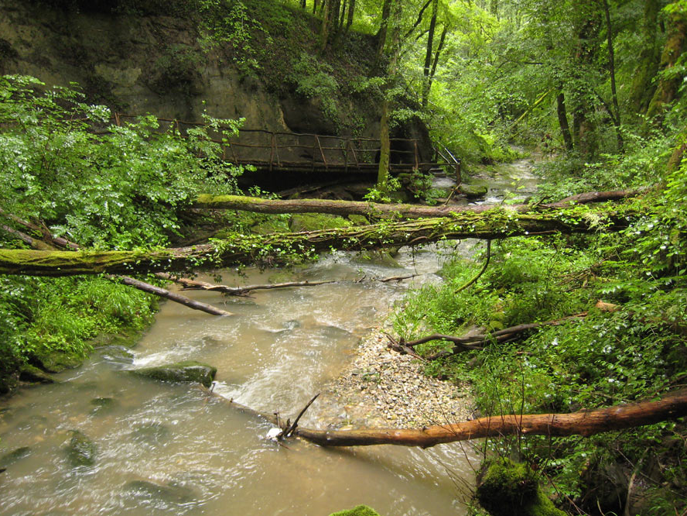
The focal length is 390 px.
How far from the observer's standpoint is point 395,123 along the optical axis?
48.6 ft

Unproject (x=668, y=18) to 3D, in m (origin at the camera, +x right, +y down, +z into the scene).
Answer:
(5.87, -4.30, 7.05)

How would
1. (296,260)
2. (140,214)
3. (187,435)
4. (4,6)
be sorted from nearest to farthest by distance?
(187,435)
(296,260)
(140,214)
(4,6)

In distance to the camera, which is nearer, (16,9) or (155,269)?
(155,269)

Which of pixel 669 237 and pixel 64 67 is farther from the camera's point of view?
pixel 64 67

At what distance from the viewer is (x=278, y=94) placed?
15.2 meters

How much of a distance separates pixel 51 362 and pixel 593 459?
6712mm

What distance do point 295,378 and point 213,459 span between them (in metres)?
1.76

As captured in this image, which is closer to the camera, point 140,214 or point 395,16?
point 140,214

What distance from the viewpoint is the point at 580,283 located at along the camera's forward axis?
225 inches

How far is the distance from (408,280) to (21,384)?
7.81 metres

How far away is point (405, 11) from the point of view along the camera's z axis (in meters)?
15.8

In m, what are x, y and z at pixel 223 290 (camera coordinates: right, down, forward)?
(-2.47, 0.68, 7.96)

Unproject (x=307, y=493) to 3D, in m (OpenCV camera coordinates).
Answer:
(-0.35, 2.30, 3.79)

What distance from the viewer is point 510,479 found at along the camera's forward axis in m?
2.50

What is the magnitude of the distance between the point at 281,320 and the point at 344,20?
1982 centimetres

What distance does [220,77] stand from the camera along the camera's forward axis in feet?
45.8

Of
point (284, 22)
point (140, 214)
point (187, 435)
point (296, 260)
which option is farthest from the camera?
point (284, 22)

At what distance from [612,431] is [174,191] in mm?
7823

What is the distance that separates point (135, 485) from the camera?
12.6 ft

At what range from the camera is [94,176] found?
22.4 ft

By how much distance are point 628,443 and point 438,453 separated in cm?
184

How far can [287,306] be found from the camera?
27.7 feet
